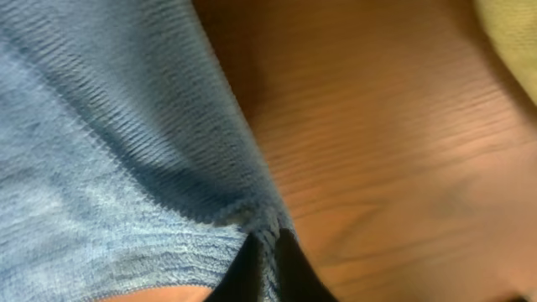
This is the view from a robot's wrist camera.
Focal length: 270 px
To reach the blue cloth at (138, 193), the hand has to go left.
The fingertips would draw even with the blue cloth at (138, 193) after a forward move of four centimetres.
